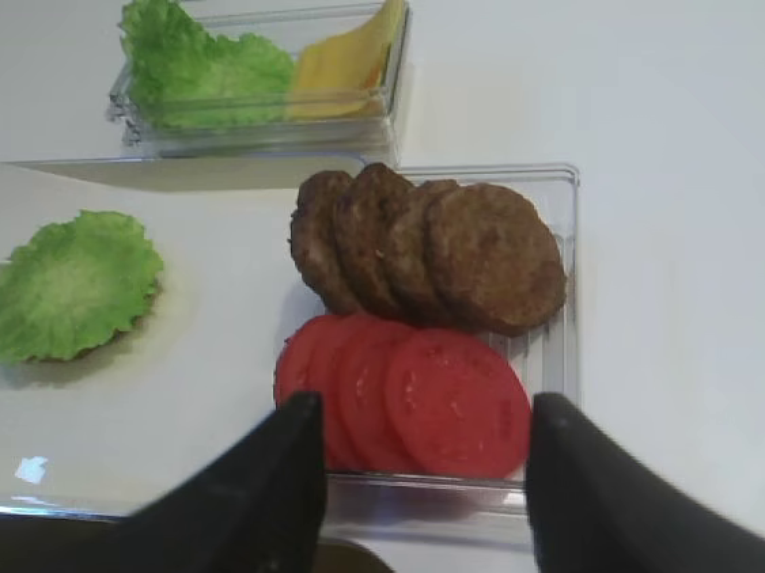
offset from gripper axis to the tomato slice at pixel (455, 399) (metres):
0.016 right / 0.100 down
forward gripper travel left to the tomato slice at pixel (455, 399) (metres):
0.190
